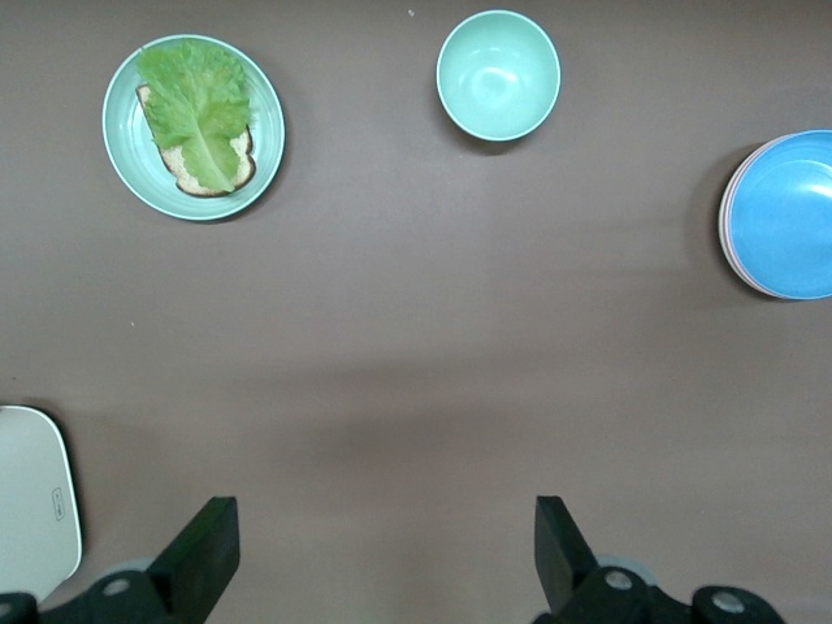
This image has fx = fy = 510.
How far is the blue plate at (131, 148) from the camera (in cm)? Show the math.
Actual size ≈ 20.4 cm
Opposite edges: (127, 60), (261, 194)
Size in the image = √((261 − 127)² + (194 − 60)²) = 190 px
Distance from the camera = focal length × actual size ÷ size in the image = 510 × 20.4 ÷ 190 = 54.8 cm
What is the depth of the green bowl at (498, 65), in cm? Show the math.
Actual size ≈ 13.3 cm
Opposite edges: (437, 76), (559, 76)
Size in the image = 559 − 437 = 122 px
Distance from the camera = focal length × actual size ÷ size in the image = 510 × 13.3 ÷ 122 = 55.6 cm
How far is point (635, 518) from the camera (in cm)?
67.0
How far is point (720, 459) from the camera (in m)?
0.67
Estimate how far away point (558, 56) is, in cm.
58.8
